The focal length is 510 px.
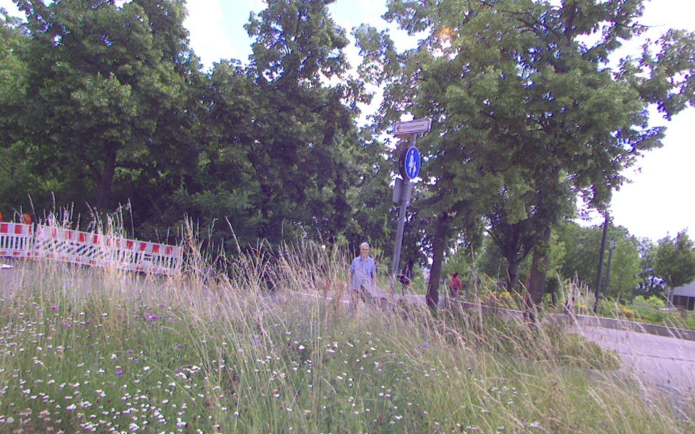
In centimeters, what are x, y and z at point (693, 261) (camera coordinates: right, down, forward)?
(2071, 262, 3141)

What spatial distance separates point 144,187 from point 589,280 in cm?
7046

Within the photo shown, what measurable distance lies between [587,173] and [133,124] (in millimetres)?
13660

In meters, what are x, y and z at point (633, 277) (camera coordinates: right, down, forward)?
(23.16, 4.78, 42.23)

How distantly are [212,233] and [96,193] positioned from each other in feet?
25.8

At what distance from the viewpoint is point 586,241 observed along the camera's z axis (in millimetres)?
71944

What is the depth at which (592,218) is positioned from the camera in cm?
2698

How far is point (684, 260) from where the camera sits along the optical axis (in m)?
31.5

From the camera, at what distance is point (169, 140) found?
1701 centimetres

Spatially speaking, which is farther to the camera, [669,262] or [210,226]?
[669,262]

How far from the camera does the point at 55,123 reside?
51.2 ft

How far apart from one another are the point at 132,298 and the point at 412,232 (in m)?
43.3

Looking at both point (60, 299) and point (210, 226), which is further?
point (210, 226)

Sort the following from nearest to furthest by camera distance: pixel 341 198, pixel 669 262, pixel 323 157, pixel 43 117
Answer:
pixel 43 117 < pixel 323 157 < pixel 341 198 < pixel 669 262

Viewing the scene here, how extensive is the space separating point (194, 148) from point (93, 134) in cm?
331

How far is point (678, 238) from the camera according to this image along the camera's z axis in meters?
32.3

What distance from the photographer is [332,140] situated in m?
19.8

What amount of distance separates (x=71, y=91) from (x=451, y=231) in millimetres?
12616

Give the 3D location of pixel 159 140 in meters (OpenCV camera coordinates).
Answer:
(-6.30, -2.46, 17.16)

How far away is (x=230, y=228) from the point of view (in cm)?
1760

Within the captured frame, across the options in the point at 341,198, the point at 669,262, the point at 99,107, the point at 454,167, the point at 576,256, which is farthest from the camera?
the point at 576,256

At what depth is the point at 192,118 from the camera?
20.9 meters
